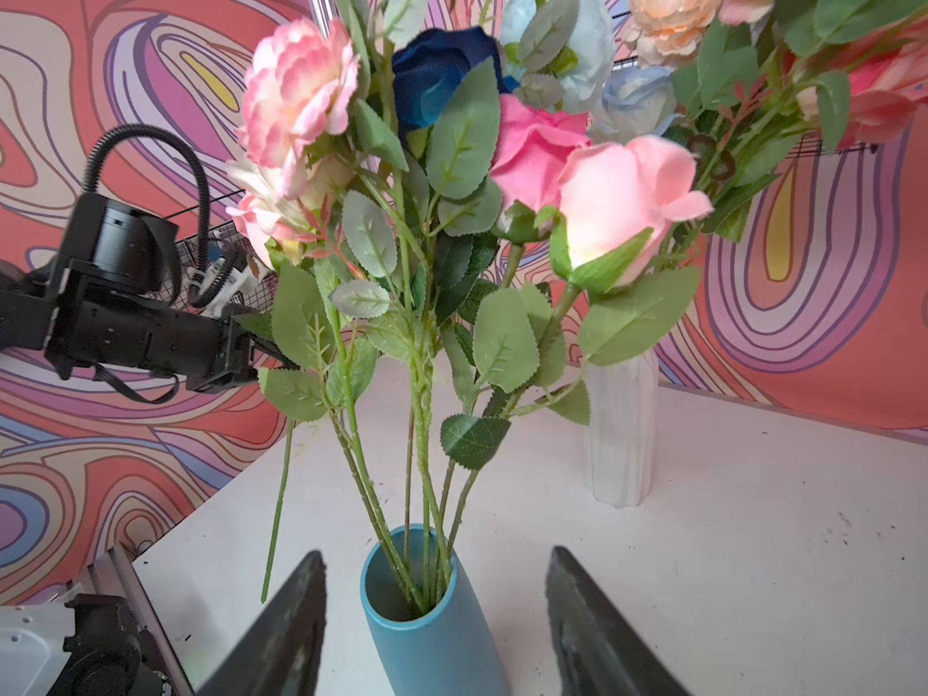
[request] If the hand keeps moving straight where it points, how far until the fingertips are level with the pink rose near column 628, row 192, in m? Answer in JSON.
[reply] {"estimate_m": 0.091}
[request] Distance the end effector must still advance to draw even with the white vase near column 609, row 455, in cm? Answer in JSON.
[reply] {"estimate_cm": 31.3}
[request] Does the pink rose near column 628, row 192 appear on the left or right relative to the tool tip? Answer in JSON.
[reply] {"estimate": "right"}
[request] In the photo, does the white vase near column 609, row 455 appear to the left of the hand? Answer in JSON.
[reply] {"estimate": false}
